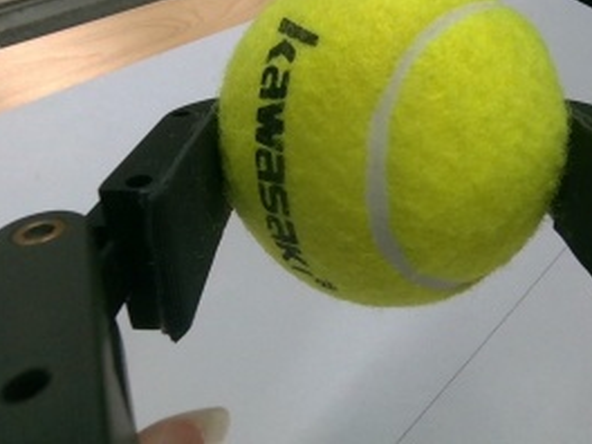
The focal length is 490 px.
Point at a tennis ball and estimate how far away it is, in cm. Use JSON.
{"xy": [393, 113], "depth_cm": 6.4}
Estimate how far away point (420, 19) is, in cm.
6.6
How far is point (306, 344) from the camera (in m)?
0.232
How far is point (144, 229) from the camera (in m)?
0.070
